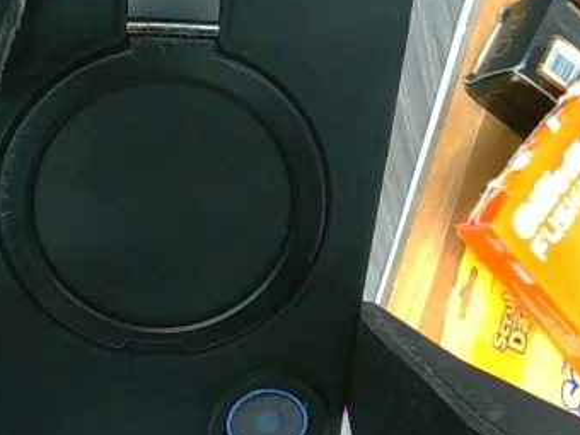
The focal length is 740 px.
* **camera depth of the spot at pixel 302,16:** 116 mm.
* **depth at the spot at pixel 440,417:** 98 mm.
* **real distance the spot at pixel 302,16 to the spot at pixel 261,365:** 62 mm.
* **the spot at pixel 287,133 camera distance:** 121 mm.
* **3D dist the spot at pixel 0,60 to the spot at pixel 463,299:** 325 mm.
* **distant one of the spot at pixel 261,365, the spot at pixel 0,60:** The spot at pixel 261,365.
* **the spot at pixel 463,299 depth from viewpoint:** 392 mm.
